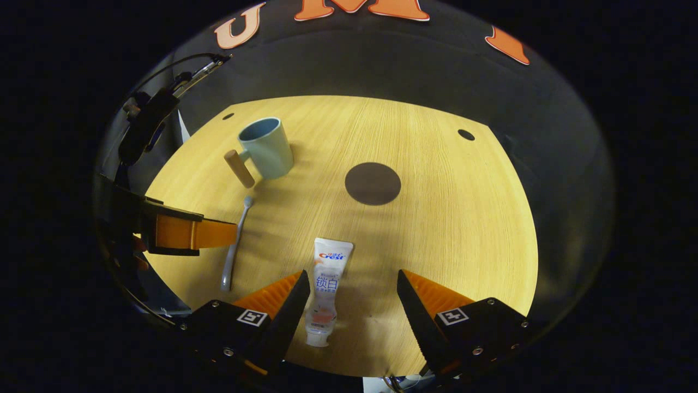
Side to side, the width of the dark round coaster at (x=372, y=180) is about 9.1 cm.
